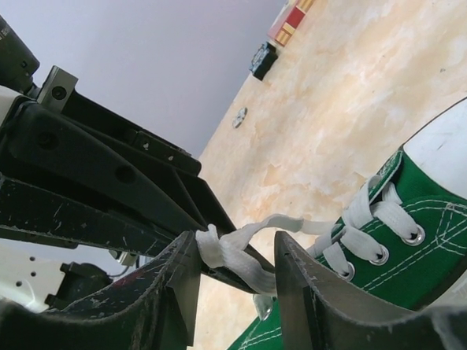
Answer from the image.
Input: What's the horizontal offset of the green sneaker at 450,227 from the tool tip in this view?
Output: 88 millimeters right, roughly.
